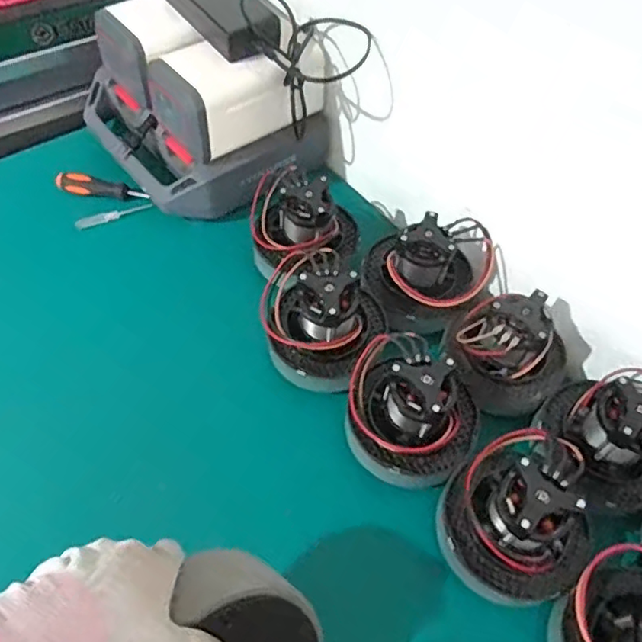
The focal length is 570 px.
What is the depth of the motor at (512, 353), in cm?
58.9
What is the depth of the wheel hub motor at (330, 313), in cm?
59.8
